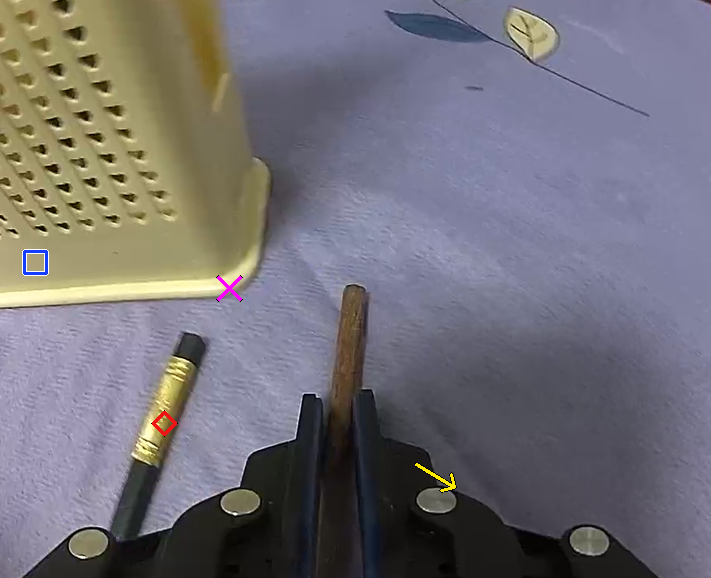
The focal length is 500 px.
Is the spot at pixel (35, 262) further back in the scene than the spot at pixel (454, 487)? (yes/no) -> Yes
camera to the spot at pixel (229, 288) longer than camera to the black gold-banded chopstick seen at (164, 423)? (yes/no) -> Yes
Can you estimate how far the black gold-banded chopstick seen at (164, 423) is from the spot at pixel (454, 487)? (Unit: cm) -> 7.9 cm
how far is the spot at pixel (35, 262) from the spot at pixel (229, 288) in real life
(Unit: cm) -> 6.9 cm
